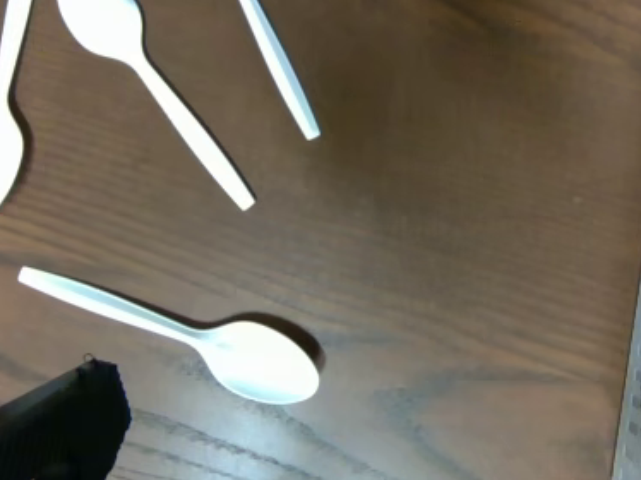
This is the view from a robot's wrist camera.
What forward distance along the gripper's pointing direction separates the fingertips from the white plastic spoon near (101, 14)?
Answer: 24.1 cm.
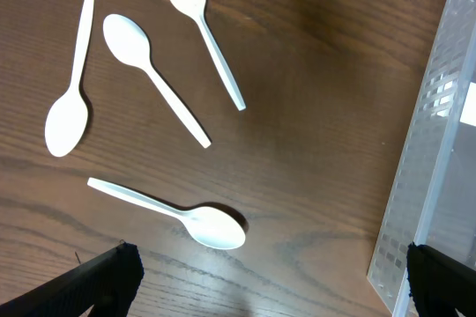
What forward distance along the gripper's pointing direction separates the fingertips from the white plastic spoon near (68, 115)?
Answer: 19.8 cm.
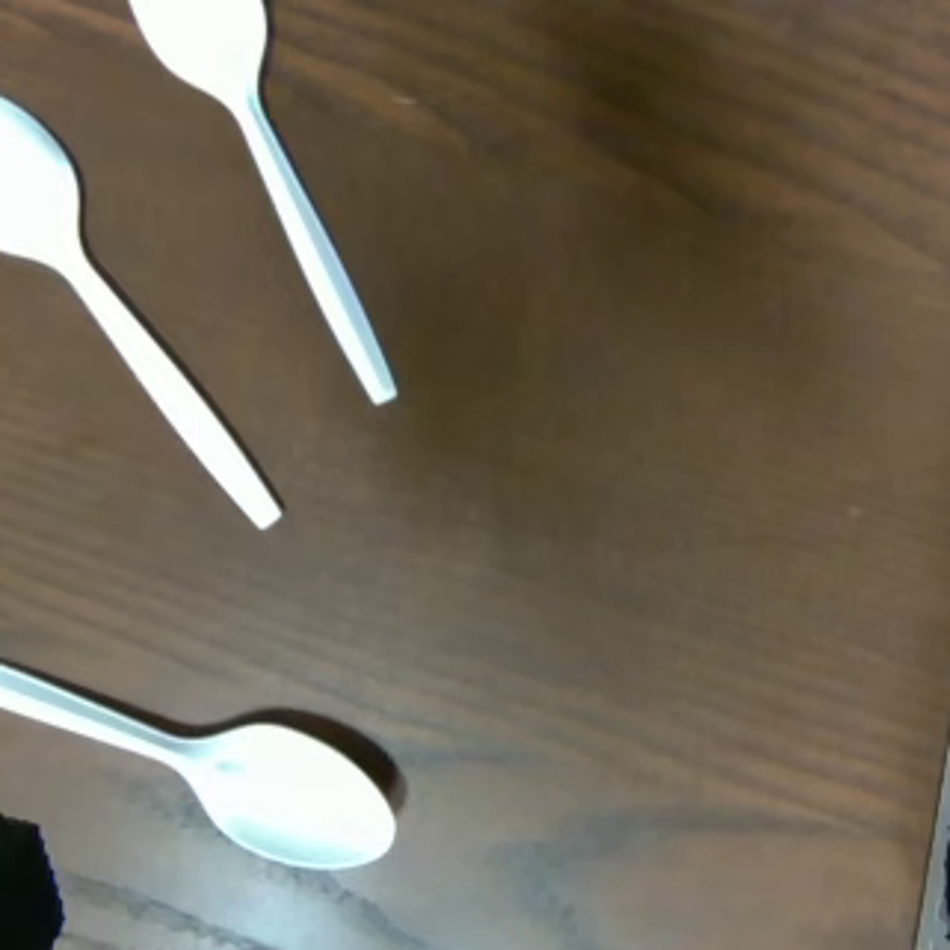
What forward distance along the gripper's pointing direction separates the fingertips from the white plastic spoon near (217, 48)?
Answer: 25.9 cm.
